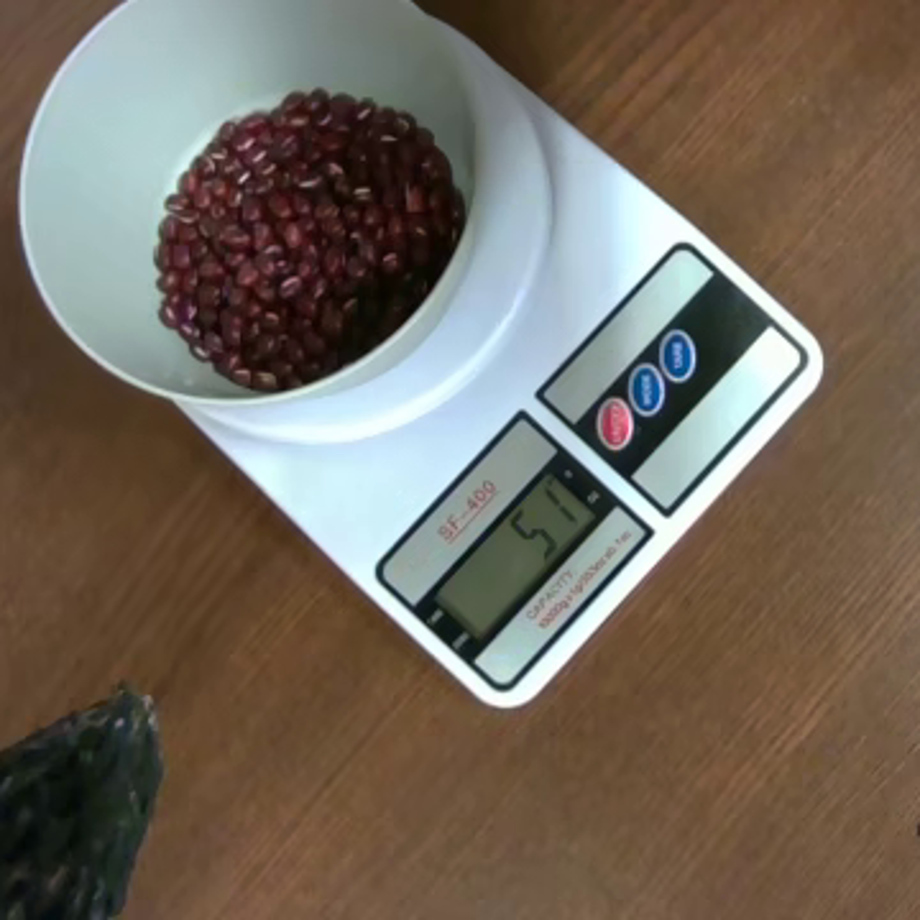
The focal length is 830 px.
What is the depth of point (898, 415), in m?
0.269
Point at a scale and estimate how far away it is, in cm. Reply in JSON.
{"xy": [497, 476], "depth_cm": 25.5}
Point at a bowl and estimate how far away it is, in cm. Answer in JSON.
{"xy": [180, 65], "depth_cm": 23.1}
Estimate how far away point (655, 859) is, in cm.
25.6
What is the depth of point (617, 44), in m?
0.296
